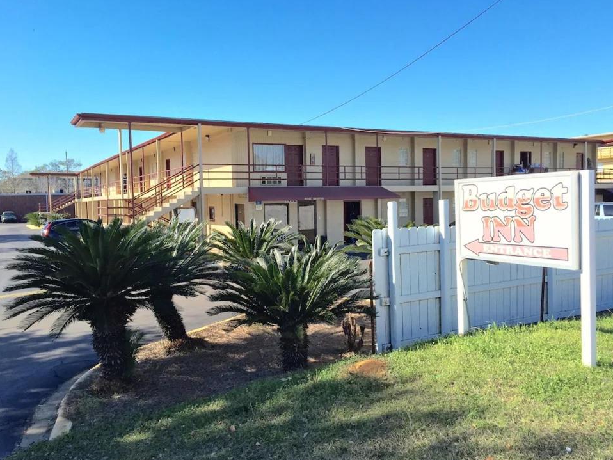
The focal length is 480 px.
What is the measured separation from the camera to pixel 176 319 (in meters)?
7.89

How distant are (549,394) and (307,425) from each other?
2186mm

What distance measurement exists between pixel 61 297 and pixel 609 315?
846 cm

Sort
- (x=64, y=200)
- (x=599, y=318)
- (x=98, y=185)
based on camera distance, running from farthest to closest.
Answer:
(x=64, y=200) > (x=98, y=185) > (x=599, y=318)

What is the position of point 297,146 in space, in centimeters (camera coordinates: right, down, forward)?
(-44, -402, 2302)

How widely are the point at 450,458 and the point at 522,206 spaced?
3.17 meters

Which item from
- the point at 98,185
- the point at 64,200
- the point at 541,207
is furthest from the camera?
the point at 64,200

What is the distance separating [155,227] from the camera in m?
8.02

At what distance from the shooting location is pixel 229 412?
15.8ft

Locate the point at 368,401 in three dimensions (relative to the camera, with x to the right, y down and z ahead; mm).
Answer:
(585, 1624, 4552)

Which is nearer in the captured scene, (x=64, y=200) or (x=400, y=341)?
(x=400, y=341)

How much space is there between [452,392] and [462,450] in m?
1.09

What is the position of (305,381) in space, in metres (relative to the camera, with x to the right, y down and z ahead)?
(-0.01, 1.71, 5.43)

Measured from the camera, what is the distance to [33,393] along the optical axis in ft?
21.3

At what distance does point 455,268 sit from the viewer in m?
7.36

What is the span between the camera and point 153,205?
19.7m

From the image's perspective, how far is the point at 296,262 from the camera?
22.3 feet

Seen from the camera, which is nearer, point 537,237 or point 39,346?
point 537,237

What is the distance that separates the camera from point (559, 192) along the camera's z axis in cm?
511

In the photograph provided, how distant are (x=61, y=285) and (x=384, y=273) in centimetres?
433

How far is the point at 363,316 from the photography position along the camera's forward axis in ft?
30.0

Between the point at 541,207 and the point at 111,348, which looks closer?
the point at 541,207

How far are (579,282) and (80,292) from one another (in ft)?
26.1
